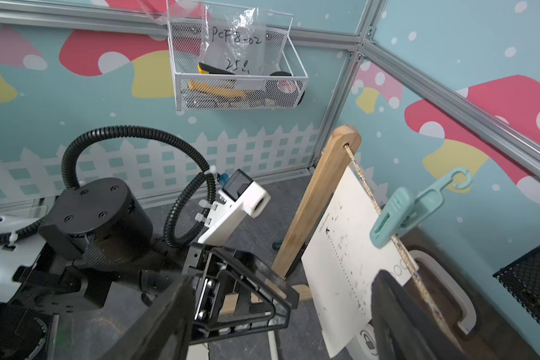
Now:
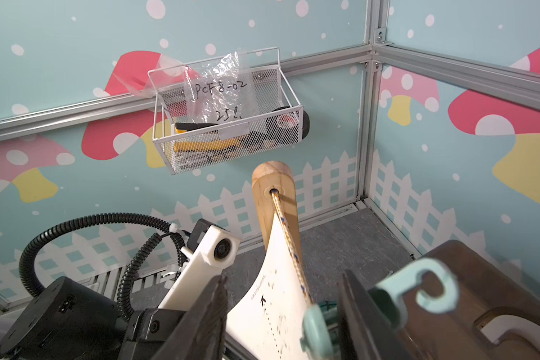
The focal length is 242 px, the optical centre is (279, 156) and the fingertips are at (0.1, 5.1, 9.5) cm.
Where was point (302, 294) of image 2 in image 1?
[375, 213]
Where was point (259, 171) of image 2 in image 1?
[342, 130]
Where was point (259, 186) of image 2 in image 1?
[341, 140]
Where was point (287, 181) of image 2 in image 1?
[358, 140]
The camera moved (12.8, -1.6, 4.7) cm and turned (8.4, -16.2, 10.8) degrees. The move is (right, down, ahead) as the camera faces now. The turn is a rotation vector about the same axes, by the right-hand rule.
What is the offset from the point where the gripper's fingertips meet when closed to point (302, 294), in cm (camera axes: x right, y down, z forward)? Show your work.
Match in image 1: (375, 213)
Lens distortion: small
Corrected for the turn = (375, 213) rotated by (-8.4, 16.2, -10.8) degrees = (490, 235)
Shift in x = 490 − 302 = 188 px
Pixels from centre = 490 − 279 = 211 px
Depth = (focal length × move right − pixels from centre × move ahead) ÷ shift = (242 × 12.8 − 211 × 4.7) ÷ 188 = (3097.6 − 991.7) ÷ 188 = 2105.9 ÷ 188 = 11.2 cm
Right of the camera ≈ 1.1 cm
Down from the camera ≈ 6.0 cm
Offset = (right, down, depth) − fingertips = (1.1, 6.0, 11.2) − (0.1, 5.1, 9.5) = (1.0, 0.9, 1.7) cm
If I closed now, would that point be between the fingertips? maybe
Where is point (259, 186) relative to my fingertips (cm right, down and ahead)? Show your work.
Match in image 1: (341, 140)
Lens distortion: small
Corrected for the turn = (341, 140) rotated by (-8.4, 16.2, -10.8) degrees = (420, 156)
Shift in x = 420 − 259 = 161 px
Pixels from centre = 420 − 279 = 141 px
Depth = (focal length × move right − pixels from centre × move ahead) ÷ shift = (242 × 12.8 − 141 × 4.7) ÷ 161 = (3097.6 − 662.7) ÷ 161 = 2434.9 ÷ 161 = 15.1 cm
Right of the camera ≈ -1.3 cm
Down from the camera ≈ 1.7 cm
Offset = (right, down, depth) − fingertips = (-1.3, 1.7, 15.1) − (0.1, 5.1, 9.5) = (-1.4, -3.4, 5.6) cm
If I closed now, would that point be between the fingertips? no
